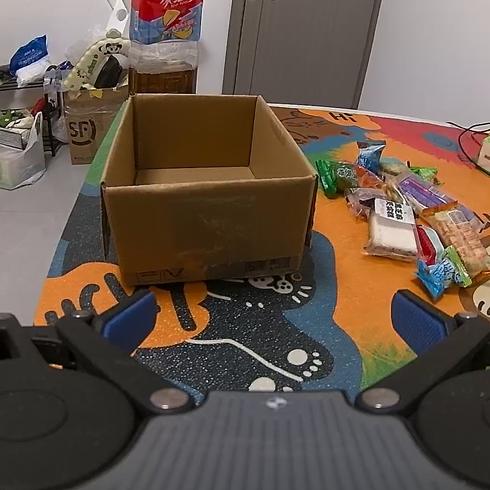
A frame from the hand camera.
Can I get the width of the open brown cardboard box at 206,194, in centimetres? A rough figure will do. roughly 15 cm
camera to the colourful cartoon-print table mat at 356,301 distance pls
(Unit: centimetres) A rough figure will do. I'd estimate 30 cm.
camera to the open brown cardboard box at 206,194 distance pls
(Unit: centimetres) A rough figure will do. 24 cm, roughly.
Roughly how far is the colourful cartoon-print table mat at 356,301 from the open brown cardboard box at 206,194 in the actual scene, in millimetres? The distance is about 161 mm.
